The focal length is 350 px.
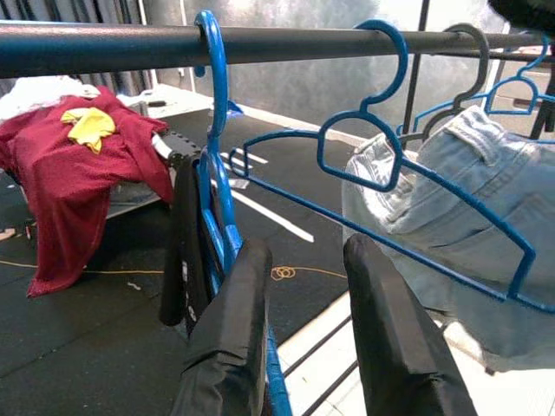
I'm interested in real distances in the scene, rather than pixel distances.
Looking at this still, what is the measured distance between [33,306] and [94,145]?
559mm

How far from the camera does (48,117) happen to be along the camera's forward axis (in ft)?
4.22

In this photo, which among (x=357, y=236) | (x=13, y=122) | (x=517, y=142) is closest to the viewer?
(x=357, y=236)

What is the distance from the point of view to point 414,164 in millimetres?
299

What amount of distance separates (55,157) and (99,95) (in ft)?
1.76

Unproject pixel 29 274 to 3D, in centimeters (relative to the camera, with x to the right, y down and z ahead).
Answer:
(-89.7, 24.6, 125.0)

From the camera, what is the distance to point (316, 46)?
0.21 metres

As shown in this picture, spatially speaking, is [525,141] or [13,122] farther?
[13,122]

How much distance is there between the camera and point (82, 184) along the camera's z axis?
109.1 centimetres

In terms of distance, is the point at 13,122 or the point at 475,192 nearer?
the point at 475,192

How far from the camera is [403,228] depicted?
14.41 inches

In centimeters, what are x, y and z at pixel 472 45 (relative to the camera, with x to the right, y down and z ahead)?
(19.7, -16.4, 35.7)

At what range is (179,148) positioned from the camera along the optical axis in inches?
50.50

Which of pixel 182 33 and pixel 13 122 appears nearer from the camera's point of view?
pixel 182 33

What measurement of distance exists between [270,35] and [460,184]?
22.4cm

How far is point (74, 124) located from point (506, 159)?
135.5 cm

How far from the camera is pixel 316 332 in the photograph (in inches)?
41.56

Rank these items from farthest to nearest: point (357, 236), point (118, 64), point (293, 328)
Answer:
1. point (293, 328)
2. point (118, 64)
3. point (357, 236)

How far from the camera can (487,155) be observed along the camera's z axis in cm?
30.6

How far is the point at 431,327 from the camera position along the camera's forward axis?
68 mm

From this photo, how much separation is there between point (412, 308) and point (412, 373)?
1.4cm

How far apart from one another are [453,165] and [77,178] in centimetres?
111.8

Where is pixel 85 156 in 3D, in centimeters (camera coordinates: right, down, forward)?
(-64.2, -16.3, 115.1)
